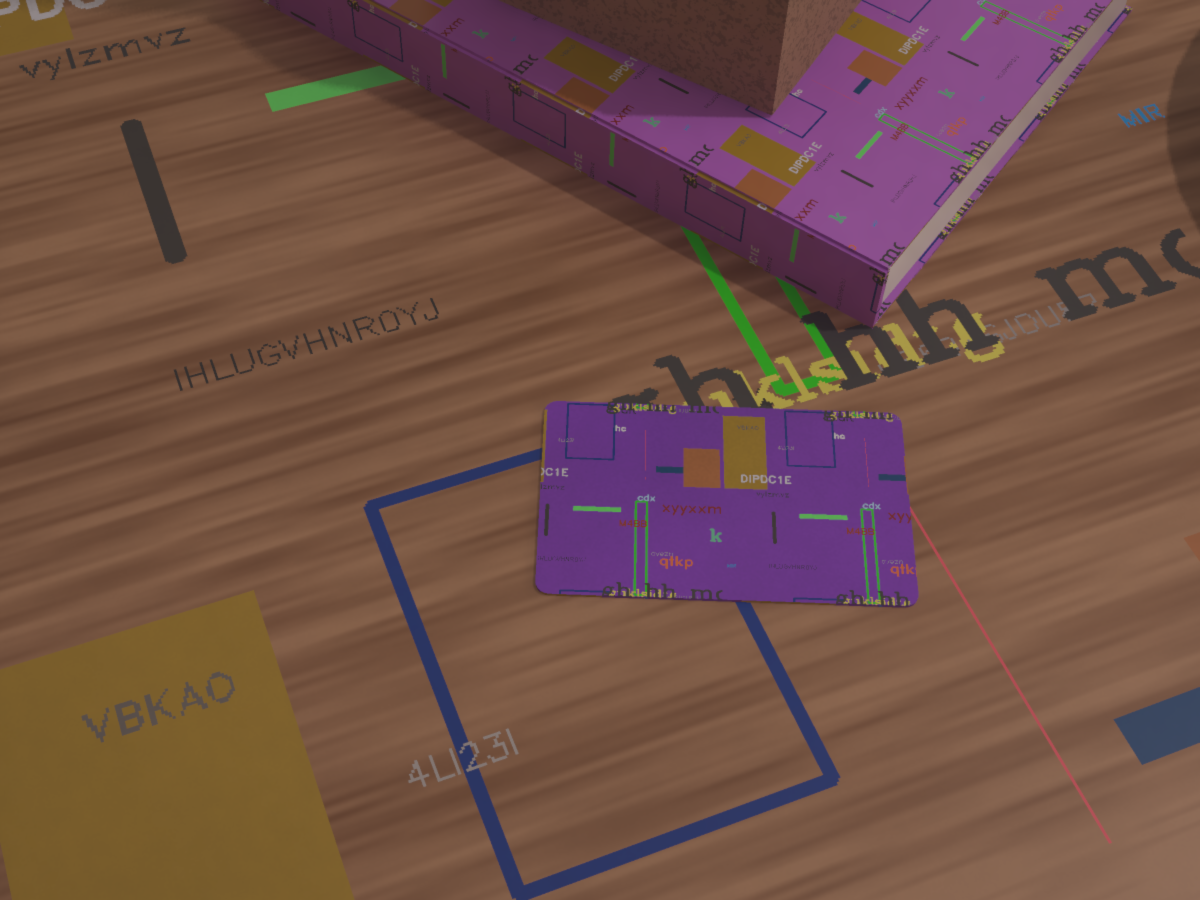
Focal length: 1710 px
(1) Is point 770,844 at a shallower depth than point 776,421? Write 1 for yes and 0 for no.
Solution: 1
(2) Give me the depth of the card at 725,505. Answer in mm. Digits only.
Solution: 397
(3) Give the depth of point 797,538 relative to the camera. Answer in mm. Digits only.
Solution: 392
(4) How far away does point 756,93 sit from the point where this was shot (mm)? Digits only.
Solution: 439
(5) Of point 608,509 and point 914,5, which sits deeper in the scene?
Solution: point 914,5
(6) Give me the range from the camera to point 876,186. Answer in mm. Digits only.
Solution: 429
(7) If you stretched a string from the card at 725,505 straight to point 797,538, how long would it be (mm)? Digits only.
Solution: 18
